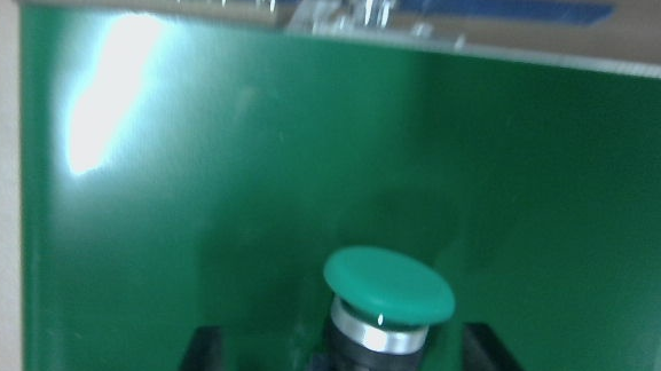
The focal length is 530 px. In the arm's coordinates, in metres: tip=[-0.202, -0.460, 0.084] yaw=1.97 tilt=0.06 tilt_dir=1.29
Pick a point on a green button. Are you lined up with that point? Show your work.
Green button: pixel (382, 282)
Spot straight below the gripper: (338, 348)
Gap right in the image: about 0.012 m
Gap up in the image: about 0.023 m
Image right, in the arm's axes = (cos(yaw), sin(yaw)) = (cos(1.97), sin(1.97)) = (-0.389, 0.921)
Image up, in the arm's axes = (-sin(yaw), cos(yaw)) = (-0.921, -0.389)
Move = gap right * image right + gap up * image up = 0.012 * (-0.389, 0.921) + 0.023 * (-0.921, -0.389) = (-0.026, 0.002) m
Target = tip + move = (-0.202, -0.460) + (-0.026, 0.002) = (-0.228, -0.458) m
Distance to move = sqrt((-0.026)^2 + 0.002^2) = 0.026 m
Lined up (within 0.02 m)? 0.026 >= 0.02, so no
